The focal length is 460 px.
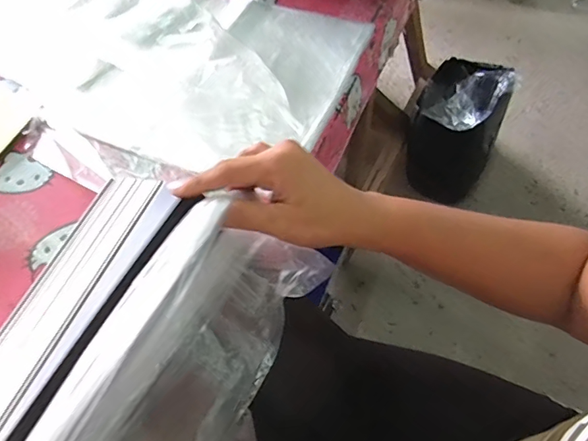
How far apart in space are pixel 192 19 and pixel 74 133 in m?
0.23

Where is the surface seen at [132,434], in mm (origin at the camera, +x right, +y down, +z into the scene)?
(-98, 132, 284)

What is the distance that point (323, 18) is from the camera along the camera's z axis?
0.68 meters

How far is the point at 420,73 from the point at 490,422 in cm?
117.3

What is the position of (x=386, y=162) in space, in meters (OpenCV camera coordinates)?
(0.265, -0.166, 1.298)

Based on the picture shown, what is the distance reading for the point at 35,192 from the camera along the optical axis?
0.58 meters

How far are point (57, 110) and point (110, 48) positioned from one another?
115 millimetres

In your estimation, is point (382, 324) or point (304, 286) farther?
point (382, 324)

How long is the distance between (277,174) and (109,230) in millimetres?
150

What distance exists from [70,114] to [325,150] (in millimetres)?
344

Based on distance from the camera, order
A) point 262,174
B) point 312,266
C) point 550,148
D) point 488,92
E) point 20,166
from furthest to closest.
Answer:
point 550,148 → point 488,92 → point 20,166 → point 312,266 → point 262,174

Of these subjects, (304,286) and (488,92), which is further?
(488,92)

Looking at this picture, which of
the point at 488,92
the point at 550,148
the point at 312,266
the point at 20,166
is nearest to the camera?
the point at 312,266

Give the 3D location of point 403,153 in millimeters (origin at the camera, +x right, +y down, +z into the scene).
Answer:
(323, -198, 1339)

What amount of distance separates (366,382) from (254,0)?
0.59 m

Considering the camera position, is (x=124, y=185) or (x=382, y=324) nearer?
(x=124, y=185)

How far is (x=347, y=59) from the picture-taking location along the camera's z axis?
2.072ft

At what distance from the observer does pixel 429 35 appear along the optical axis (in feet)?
6.17

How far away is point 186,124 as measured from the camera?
59.6 centimetres

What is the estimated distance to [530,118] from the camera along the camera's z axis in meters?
1.56

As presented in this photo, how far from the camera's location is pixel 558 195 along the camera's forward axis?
1.44 metres

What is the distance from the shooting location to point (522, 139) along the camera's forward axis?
1.53 metres

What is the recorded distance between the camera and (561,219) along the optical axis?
146.2 centimetres
